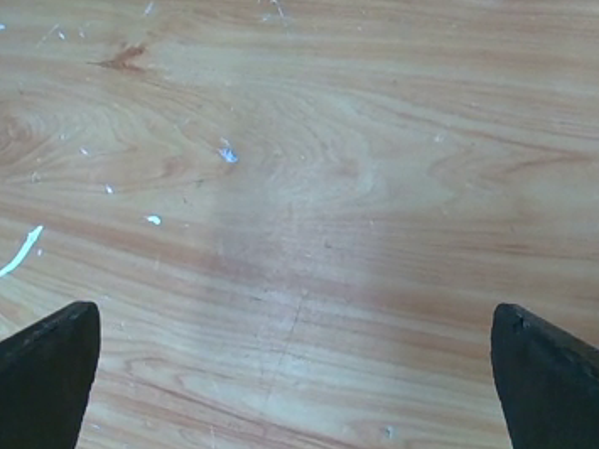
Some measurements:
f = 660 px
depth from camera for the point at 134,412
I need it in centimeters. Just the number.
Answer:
27.7
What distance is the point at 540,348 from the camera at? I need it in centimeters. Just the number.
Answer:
12.1
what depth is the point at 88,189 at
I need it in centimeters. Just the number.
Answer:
28.7
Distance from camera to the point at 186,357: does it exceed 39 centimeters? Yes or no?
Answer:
no
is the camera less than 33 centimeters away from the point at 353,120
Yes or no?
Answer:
yes
